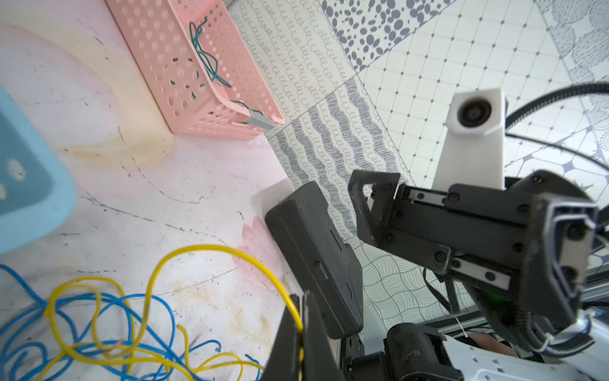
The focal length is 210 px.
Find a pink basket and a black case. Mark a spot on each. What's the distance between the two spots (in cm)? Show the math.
Pink basket: at (197, 107), depth ≈ 24.4 cm
Black case: at (322, 261), depth ≈ 33.5 cm
Gap across the image ≈ 24.6 cm
Depth gap = 33.5 − 24.4 = 9.1 cm
Distance = √(gap across the image² + depth gap²) = √(24.6² + 9.1²) = 26.2 cm
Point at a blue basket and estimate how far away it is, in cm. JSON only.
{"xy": [49, 195], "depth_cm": 8.0}
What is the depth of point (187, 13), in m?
0.42
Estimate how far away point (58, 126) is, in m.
0.17
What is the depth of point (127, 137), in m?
0.21
